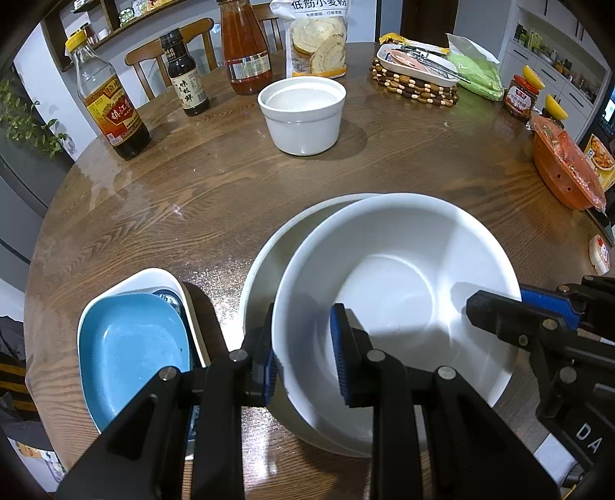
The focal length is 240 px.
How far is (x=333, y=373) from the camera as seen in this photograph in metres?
0.108

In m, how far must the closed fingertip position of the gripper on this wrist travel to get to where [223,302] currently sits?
0.077

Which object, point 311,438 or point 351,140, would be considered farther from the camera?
point 351,140

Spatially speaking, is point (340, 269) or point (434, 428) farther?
point (340, 269)

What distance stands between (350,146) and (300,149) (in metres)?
0.058

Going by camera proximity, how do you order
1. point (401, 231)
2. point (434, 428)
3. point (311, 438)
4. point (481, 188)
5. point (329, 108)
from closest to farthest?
1. point (434, 428)
2. point (311, 438)
3. point (401, 231)
4. point (329, 108)
5. point (481, 188)

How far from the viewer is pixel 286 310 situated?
90 millimetres

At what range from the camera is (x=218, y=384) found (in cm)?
6.2

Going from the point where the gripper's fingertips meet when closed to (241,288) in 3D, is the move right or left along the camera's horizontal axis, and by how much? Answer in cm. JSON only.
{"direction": "left", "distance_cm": 5.1}

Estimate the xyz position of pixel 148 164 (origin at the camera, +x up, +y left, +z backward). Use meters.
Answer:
(0.122, 0.224, -0.259)

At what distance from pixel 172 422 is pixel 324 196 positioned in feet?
0.648

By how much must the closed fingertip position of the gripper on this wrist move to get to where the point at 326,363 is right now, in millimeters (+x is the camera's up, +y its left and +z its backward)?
(-22, -9, 21)

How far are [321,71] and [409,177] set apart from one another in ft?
0.775

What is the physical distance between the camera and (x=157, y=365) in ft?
0.455

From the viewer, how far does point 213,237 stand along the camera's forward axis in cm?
19.7

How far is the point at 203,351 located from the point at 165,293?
0.058 meters

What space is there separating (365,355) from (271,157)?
0.220 metres

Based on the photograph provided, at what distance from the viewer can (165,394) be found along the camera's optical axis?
0.178ft

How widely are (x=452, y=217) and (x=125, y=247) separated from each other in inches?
11.40

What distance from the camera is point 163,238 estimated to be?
0.659 ft

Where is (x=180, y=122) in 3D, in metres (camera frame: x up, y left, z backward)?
(0.211, 0.210, -0.301)

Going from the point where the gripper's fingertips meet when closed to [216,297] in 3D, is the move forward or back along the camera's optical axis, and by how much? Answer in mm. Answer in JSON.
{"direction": "forward", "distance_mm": 43}

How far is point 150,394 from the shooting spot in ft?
0.175

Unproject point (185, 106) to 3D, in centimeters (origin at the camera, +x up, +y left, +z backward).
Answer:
(22.9, 19.4, -28.4)

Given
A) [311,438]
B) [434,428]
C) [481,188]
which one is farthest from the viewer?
[481,188]

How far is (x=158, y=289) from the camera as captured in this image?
15.6 centimetres

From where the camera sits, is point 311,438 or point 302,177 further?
point 302,177
